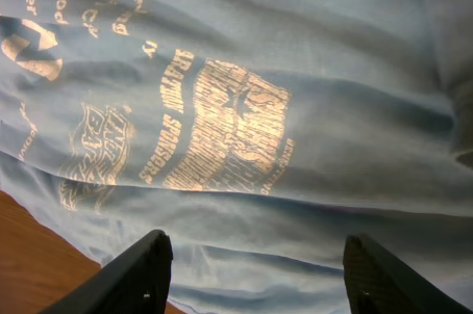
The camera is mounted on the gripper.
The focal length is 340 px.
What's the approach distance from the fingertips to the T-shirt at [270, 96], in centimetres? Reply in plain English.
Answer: The gripper's remaining advance to be level with the T-shirt at [270, 96] is 8.4 centimetres.
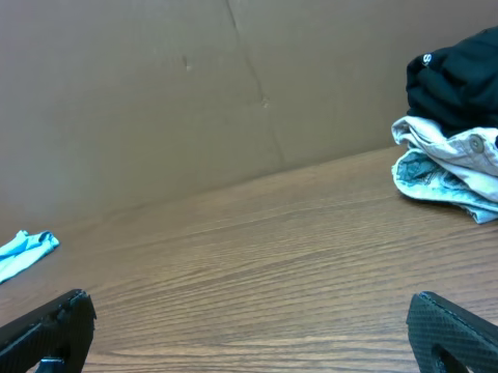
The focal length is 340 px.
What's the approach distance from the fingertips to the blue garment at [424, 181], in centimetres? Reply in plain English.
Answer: The gripper's remaining advance to be level with the blue garment at [424, 181] is 30.9 centimetres.
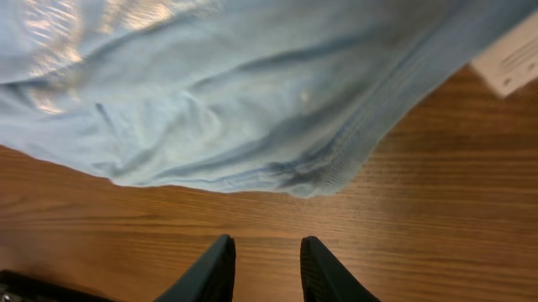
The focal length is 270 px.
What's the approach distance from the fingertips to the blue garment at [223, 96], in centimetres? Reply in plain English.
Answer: The gripper's remaining advance to be level with the blue garment at [223, 96] is 8.6 centimetres.
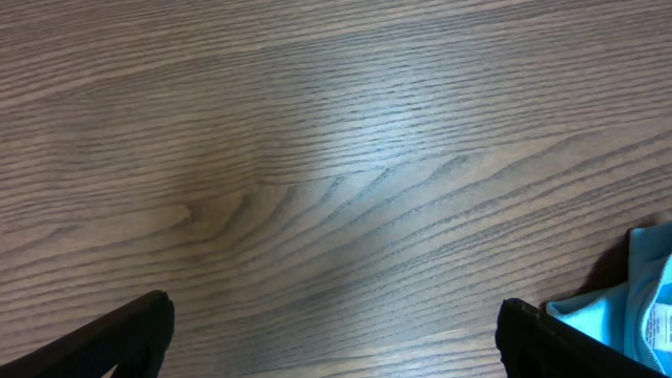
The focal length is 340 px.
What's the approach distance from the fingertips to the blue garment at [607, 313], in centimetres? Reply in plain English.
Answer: The gripper's remaining advance to be level with the blue garment at [607, 313] is 9.7 centimetres.
